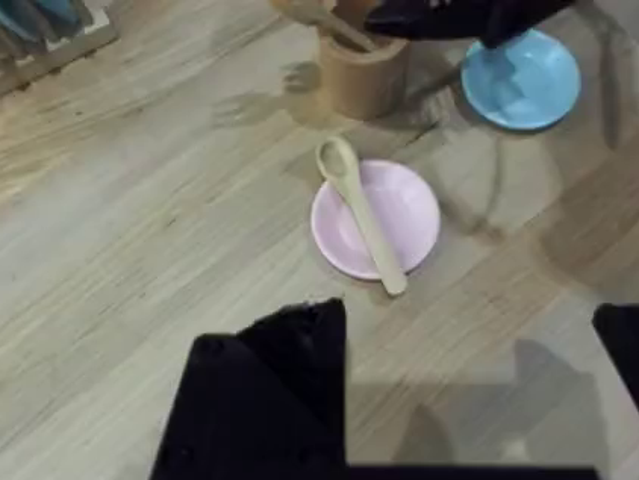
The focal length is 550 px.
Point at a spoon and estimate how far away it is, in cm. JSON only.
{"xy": [362, 215], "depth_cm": 33.3}
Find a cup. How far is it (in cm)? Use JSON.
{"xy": [359, 76], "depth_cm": 33.2}
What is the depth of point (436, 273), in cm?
34.0
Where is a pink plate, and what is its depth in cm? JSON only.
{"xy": [400, 227], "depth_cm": 34.4}
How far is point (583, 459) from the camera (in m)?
0.306
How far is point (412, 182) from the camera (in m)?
0.348
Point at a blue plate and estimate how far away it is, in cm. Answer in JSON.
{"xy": [521, 79], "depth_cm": 37.7}
